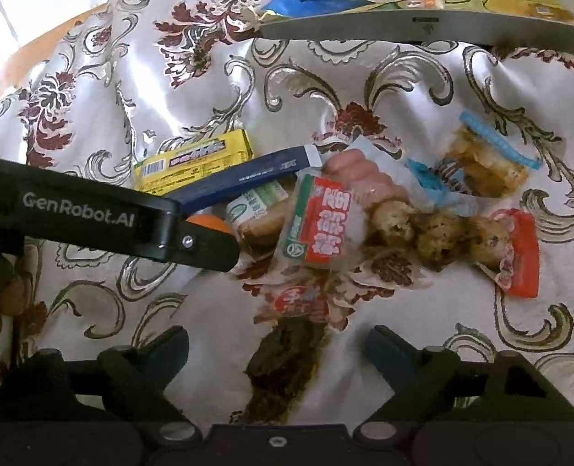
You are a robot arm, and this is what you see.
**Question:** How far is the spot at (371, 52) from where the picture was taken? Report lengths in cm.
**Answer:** Approximately 21.5 centimetres.

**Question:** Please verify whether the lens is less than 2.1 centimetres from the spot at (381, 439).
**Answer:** No.

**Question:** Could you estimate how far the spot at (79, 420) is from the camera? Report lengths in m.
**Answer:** Approximately 0.050 metres.

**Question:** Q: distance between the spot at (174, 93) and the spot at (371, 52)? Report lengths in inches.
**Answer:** Approximately 8.2 inches.

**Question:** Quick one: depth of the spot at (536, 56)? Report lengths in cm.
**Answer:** Approximately 18.5 centimetres.

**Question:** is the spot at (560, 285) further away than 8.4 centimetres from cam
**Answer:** Yes.

